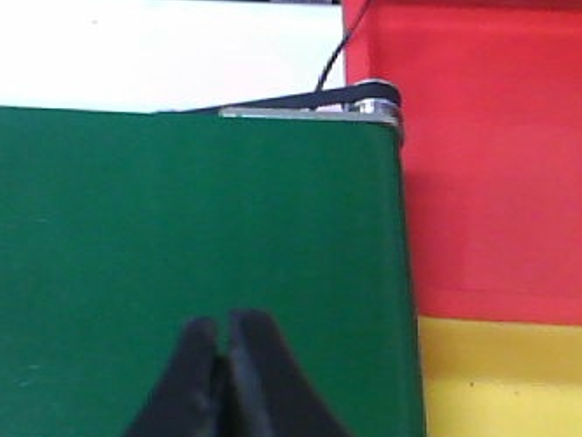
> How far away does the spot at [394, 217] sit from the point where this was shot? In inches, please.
13.5 inches
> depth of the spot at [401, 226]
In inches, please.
13.4 inches
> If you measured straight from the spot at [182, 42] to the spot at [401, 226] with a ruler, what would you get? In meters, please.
0.216 meters
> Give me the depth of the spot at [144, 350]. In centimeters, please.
30.2 centimeters
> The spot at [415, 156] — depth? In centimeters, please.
45.0 centimeters
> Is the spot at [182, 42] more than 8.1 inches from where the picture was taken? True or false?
true
